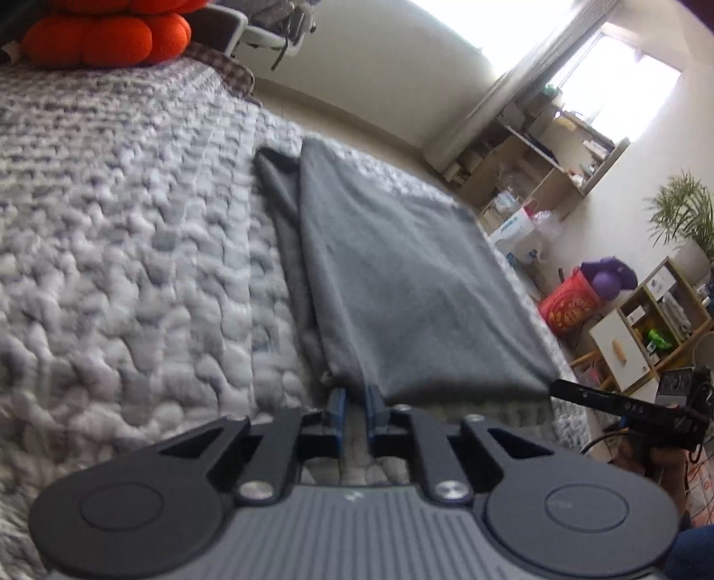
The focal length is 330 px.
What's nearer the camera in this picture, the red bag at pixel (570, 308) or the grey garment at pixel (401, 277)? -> The grey garment
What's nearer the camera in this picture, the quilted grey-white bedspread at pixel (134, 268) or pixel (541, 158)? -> The quilted grey-white bedspread at pixel (134, 268)
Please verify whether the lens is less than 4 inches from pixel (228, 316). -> No
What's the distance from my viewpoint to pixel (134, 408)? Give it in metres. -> 0.118 metres
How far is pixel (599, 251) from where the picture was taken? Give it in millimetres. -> 1608 millimetres
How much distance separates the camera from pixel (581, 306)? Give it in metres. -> 1.531 metres
